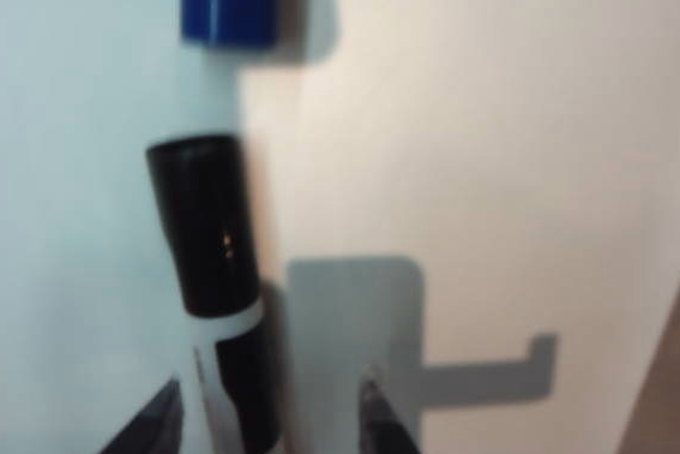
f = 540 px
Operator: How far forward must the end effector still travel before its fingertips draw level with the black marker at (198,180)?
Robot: 0.02 meters
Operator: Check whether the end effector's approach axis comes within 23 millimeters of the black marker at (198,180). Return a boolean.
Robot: False
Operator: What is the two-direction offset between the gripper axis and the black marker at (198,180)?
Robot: Left: 0.01 meters, then up: 0.03 meters
